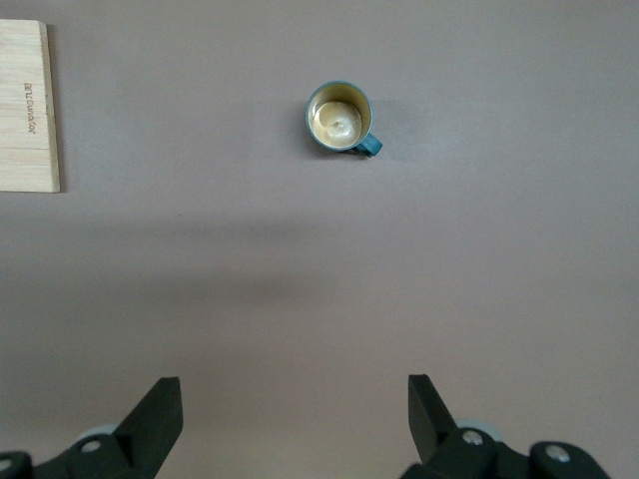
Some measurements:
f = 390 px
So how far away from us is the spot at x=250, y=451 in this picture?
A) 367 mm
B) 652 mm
B
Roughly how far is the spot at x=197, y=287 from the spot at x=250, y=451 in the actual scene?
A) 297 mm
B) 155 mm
A
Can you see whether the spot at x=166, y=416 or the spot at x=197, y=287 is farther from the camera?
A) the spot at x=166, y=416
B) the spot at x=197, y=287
B
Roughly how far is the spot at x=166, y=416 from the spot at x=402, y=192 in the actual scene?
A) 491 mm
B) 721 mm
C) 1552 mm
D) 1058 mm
A
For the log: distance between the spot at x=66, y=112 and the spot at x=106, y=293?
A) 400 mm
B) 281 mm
B
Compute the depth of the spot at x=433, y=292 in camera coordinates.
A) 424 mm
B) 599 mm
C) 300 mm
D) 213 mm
B
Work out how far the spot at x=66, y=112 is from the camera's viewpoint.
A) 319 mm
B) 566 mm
B
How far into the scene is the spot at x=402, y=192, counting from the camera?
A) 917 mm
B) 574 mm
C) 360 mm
B
